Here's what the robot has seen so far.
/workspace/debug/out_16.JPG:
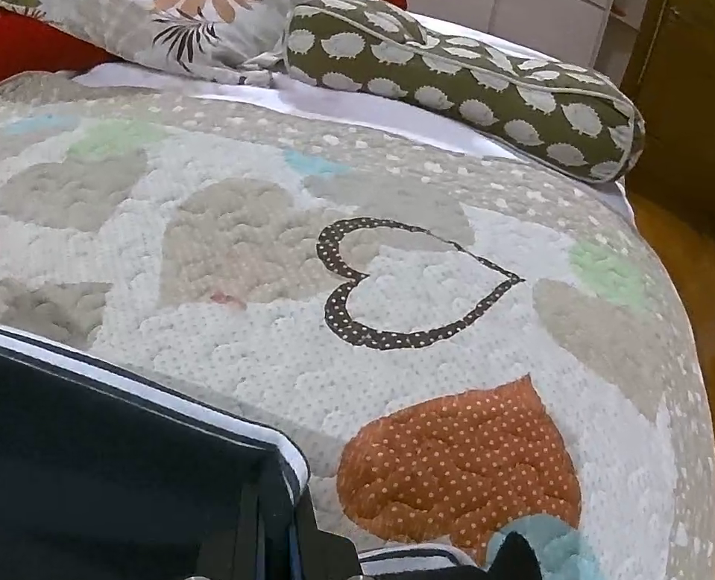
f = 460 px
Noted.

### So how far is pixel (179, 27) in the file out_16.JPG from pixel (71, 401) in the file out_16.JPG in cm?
Straight line: 50.0 cm.

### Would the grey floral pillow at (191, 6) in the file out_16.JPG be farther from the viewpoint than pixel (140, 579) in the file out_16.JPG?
Yes

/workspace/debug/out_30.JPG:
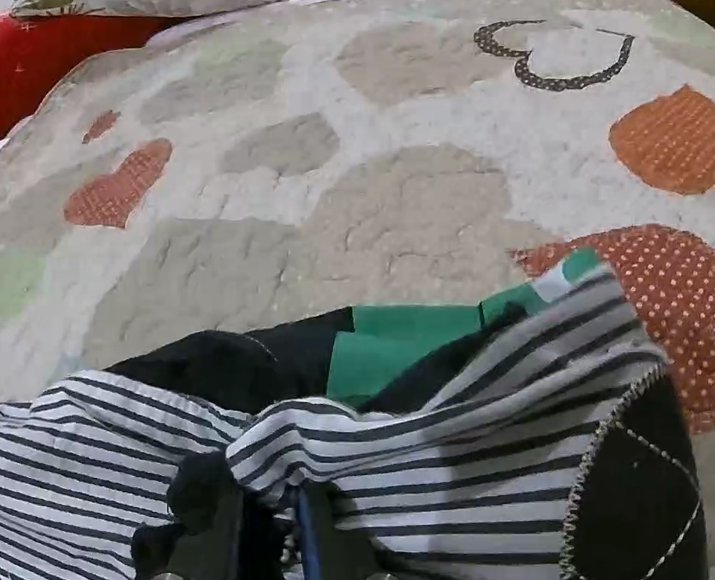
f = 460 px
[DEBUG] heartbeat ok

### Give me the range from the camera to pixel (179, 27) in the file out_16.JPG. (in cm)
45.3 cm.

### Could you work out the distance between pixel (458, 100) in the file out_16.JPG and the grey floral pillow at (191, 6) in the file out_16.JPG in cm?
Approximately 33.8 cm.

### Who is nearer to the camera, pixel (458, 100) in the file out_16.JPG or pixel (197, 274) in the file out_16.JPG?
Looks like pixel (197, 274) in the file out_16.JPG.

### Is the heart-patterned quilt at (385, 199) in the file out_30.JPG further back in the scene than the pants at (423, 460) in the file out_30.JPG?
Yes

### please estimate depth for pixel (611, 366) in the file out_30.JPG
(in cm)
9.0 cm.

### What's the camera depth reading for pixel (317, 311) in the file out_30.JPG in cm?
That's 17.1 cm.

